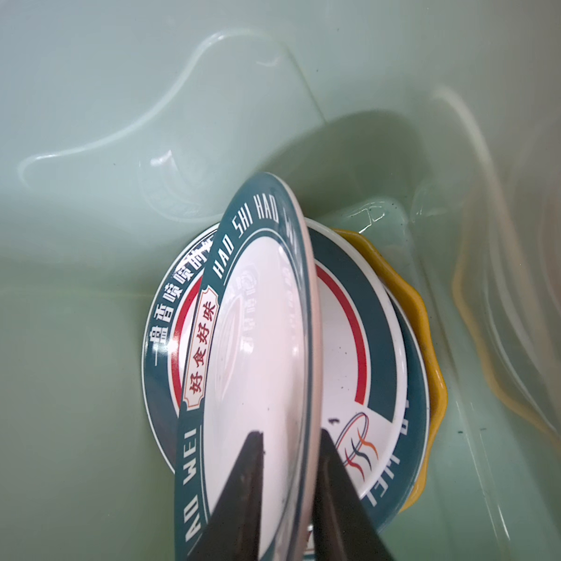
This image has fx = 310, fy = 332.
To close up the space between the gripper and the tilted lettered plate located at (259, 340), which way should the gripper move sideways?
left
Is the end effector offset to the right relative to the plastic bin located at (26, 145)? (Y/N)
Y.
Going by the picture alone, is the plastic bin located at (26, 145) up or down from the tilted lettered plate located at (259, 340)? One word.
up
